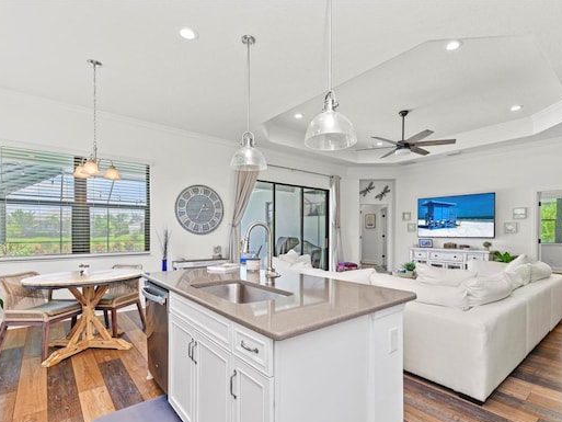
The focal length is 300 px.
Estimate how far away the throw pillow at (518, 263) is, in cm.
387.5
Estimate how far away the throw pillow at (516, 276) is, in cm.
308.8
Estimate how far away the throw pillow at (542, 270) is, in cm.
353.3
